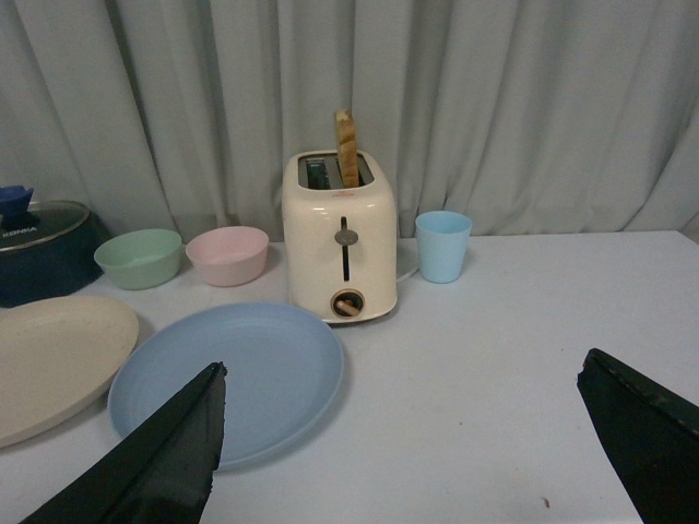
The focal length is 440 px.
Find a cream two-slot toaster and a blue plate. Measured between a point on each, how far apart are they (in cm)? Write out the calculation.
Cream two-slot toaster: pixel (341, 234), depth ~ 45.0 cm
Blue plate: pixel (280, 354), depth ~ 48.5 cm
Gap in the image plane ~ 14.8 cm
Depth gap = 48.5 - 45.0 = 3.5 cm
Total distance = sqrt(gap in the image plane**2 + depth gap**2) = sqrt(14.8**2 + 3.5**2) = 15.2 cm
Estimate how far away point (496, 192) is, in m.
0.682
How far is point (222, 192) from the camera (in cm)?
66.1
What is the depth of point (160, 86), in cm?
57.7
